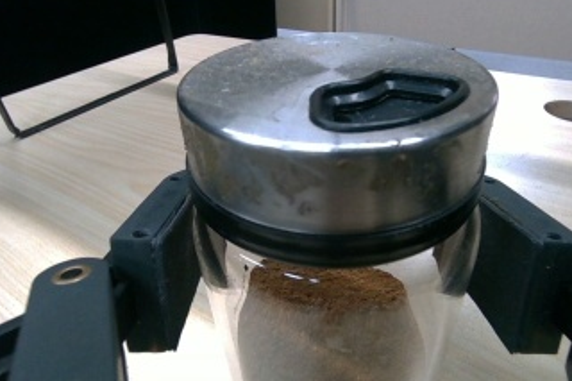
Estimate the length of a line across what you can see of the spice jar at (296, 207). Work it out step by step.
Physical size ~ 4.1 cm
Endpoints: (195, 207), (474, 207)
Size in pixels = 474 - 195 = 279 px
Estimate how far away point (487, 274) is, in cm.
8.0
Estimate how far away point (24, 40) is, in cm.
102.9
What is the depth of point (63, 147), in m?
0.333
